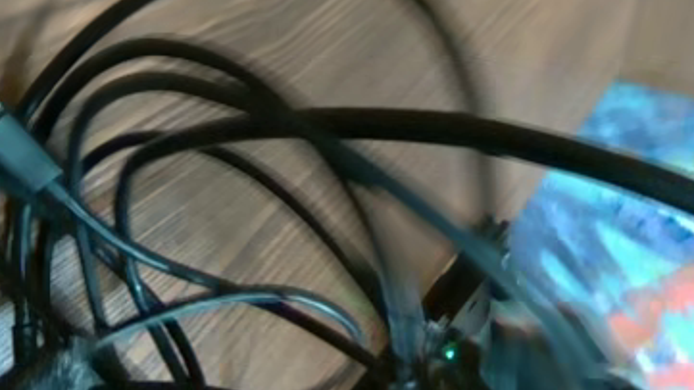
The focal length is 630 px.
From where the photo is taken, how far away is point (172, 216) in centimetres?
22.2

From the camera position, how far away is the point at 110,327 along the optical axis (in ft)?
0.668

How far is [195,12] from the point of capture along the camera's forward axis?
197mm

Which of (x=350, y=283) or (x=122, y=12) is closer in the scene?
(x=122, y=12)

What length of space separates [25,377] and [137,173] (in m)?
0.132

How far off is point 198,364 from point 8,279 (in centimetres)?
11.9

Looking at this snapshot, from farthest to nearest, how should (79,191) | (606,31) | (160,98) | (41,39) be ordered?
(606,31)
(160,98)
(79,191)
(41,39)

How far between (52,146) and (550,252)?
1077mm

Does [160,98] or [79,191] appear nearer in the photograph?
[79,191]

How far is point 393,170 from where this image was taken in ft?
1.229

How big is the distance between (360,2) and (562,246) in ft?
3.078

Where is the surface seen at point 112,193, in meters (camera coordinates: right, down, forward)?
(-0.076, 0.000, 0.194)

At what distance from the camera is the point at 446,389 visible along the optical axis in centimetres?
8.6

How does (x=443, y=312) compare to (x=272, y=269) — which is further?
(x=443, y=312)

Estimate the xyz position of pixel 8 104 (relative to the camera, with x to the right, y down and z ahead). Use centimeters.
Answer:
(-8.9, -2.3, 15.2)

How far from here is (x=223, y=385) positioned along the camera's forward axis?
29.4 cm

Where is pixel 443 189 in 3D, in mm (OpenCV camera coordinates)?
(65, -5, 450)

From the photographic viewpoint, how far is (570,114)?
70.2 centimetres

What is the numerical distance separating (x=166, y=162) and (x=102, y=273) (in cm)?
4.3

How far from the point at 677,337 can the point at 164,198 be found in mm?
1103

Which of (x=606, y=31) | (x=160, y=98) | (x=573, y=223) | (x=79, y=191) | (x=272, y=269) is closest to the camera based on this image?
(x=79, y=191)

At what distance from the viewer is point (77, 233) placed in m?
0.174

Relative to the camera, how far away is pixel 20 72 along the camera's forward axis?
151 mm
